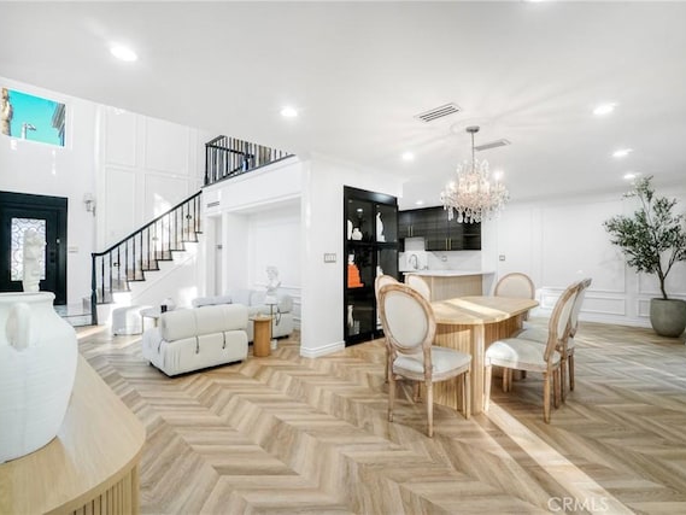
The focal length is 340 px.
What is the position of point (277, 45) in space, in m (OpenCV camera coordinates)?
(-0.40, -1.32, 2.11)

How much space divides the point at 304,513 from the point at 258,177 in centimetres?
523

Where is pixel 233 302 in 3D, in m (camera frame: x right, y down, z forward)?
(-1.83, 0.74, 5.67)

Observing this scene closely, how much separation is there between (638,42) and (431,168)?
298 cm

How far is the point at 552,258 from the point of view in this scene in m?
6.81

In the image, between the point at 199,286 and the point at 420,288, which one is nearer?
the point at 420,288

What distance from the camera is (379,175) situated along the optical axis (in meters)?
5.30

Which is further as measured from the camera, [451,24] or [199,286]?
[199,286]

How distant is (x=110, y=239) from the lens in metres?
7.65

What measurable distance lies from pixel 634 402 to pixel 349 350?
3.04 metres

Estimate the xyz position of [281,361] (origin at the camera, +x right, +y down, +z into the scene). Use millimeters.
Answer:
(-752, 1274, 4158)

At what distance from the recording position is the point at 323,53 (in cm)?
218

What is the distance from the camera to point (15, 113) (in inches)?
278

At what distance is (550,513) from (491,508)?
285 millimetres

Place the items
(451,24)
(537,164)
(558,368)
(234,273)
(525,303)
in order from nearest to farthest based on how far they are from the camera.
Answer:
(451,24), (558,368), (525,303), (537,164), (234,273)

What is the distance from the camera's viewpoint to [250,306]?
5162 mm

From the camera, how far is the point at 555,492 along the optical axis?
177 centimetres

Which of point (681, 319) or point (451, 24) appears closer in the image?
point (451, 24)

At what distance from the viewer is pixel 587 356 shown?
165 inches

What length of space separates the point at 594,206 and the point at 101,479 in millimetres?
7873

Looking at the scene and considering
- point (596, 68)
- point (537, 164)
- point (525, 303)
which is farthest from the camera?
point (537, 164)

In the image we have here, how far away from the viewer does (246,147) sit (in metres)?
7.18

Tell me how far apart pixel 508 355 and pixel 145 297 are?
6424 millimetres
